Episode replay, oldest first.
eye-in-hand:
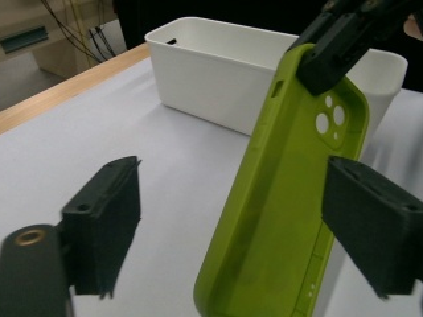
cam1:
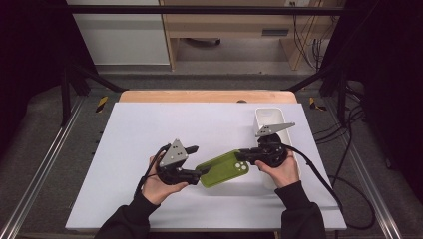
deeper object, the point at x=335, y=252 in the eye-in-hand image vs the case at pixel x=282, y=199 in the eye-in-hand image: The point at x=335, y=252 in the eye-in-hand image.
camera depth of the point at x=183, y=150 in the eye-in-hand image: 33.2cm.
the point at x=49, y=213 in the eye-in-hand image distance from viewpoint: 26.8cm.
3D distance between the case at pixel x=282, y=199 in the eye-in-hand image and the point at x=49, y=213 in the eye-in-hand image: 22.5cm.
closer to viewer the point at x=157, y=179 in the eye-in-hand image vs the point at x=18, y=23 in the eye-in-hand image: The point at x=157, y=179 in the eye-in-hand image.
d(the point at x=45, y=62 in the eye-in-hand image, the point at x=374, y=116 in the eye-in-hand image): 204.3cm.
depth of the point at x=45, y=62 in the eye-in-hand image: 179.8cm.
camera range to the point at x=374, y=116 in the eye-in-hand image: 25.6cm.
